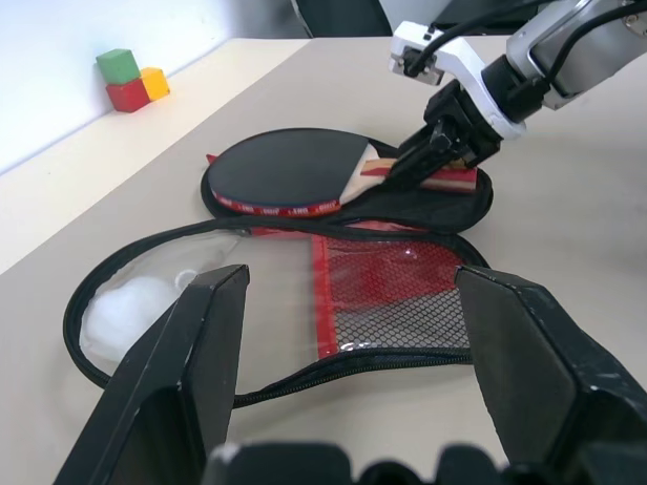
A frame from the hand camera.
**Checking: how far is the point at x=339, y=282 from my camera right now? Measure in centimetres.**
Approximately 30.5 cm

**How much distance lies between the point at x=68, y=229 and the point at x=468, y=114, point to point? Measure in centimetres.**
Approximately 39.7 cm

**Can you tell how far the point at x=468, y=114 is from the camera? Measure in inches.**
Approximately 12.2 in

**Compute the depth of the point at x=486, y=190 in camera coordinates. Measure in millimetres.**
Approximately 350 mm

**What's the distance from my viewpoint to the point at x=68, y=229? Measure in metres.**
Approximately 0.424 m

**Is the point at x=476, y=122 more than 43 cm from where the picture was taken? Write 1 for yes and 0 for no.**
0

